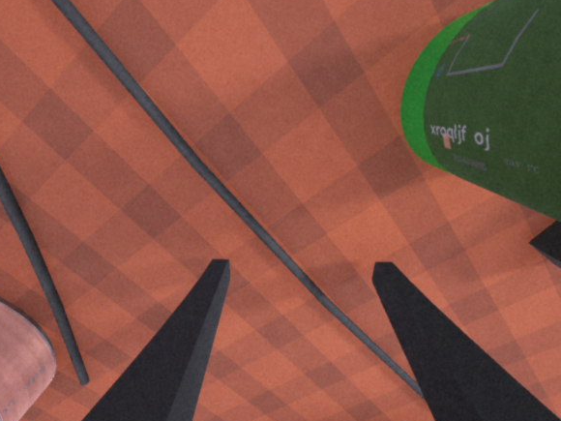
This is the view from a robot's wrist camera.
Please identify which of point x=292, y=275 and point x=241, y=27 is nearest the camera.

Point x=241, y=27

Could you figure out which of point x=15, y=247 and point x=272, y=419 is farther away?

Point x=272, y=419

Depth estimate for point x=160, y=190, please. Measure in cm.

9.4 centimetres

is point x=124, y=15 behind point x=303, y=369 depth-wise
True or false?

False

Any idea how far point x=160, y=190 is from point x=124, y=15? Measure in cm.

5.5 centimetres

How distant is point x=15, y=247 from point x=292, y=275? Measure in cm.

12.1 centimetres

